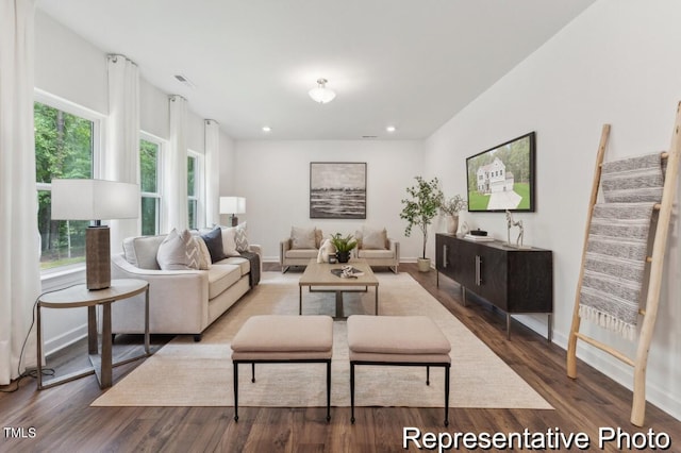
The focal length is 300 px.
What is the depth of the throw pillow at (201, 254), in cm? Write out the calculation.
Edges: (200, 236), (205, 270)
Physical size ≈ 37.7 cm
Size in the image = sqrt((205 - 200)^2 + (270 - 236)^2) = 34 px
Depth = focal length * physical size / size in the image = 300 * 37.7 / 34 = 332.6 cm
